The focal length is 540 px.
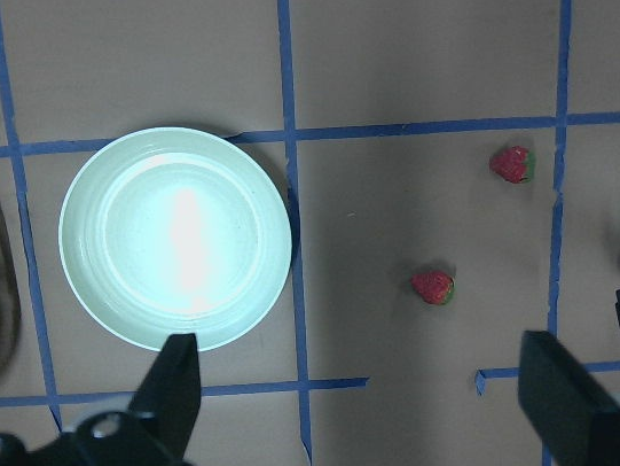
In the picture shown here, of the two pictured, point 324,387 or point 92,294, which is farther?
point 324,387

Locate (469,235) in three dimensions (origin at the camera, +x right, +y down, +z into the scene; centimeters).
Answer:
(14.5, 0.3, 48.7)

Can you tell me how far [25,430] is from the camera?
525 millimetres

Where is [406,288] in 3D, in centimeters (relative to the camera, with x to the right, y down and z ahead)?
(8.9, 5.1, 49.7)

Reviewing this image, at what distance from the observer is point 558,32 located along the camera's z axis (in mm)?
447

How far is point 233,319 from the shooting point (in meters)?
0.49

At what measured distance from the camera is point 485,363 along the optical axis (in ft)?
1.69

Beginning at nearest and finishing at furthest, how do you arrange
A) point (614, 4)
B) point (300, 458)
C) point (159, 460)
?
point (159, 460) < point (614, 4) < point (300, 458)

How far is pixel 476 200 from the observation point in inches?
18.86

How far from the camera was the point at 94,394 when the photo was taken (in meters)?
0.52

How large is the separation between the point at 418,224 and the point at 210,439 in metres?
0.29

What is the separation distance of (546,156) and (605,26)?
0.388ft

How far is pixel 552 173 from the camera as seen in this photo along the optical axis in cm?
47.5

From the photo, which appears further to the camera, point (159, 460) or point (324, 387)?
point (324, 387)

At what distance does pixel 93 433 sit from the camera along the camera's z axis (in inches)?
3.91

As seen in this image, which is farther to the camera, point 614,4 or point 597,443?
point 614,4

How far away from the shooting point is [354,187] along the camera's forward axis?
475mm

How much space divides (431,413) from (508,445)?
87 millimetres

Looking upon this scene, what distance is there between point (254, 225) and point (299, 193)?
4.9 cm

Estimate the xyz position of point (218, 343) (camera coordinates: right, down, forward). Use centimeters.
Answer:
(-8.2, 9.8, 48.3)

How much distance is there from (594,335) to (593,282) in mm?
54

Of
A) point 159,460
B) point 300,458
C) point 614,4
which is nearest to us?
point 159,460

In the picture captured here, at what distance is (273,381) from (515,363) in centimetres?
23.3
